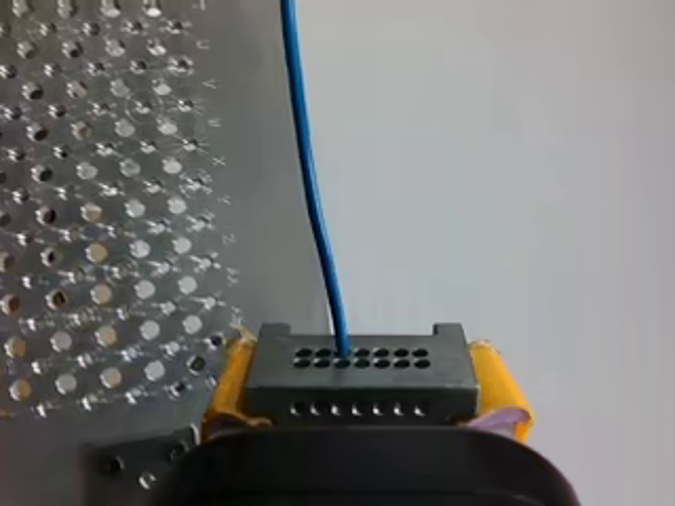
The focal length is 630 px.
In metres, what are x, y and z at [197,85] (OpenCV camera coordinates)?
(-0.072, -0.086, 0.331)

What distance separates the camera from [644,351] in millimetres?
395

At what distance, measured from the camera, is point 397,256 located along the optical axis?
0.360m

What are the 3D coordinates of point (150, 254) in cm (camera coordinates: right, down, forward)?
(-9.3, 0.1, 31.8)

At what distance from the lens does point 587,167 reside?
0.390m

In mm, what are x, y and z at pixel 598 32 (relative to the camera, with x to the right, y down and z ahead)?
(161, -136, 395)

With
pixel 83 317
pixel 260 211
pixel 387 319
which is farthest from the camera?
pixel 387 319

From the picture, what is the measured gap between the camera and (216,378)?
31.9cm

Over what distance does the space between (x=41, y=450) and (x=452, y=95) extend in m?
0.284

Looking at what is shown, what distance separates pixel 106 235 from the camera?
0.314 metres

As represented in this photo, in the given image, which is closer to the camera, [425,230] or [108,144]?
[108,144]

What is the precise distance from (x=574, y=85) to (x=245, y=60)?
0.201 meters

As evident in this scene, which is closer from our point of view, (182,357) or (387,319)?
(182,357)

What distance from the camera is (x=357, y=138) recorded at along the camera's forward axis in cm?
35.6

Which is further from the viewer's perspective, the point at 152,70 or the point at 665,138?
the point at 665,138

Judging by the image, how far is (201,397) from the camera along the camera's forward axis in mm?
317

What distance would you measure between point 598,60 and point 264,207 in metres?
0.230

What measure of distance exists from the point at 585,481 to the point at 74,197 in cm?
33.4

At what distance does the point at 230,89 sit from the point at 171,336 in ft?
0.428

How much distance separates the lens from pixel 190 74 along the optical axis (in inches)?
13.02

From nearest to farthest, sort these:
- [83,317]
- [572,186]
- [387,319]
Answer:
[83,317] < [387,319] < [572,186]

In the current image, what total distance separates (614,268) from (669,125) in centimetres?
10.1

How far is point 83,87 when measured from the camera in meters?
0.320
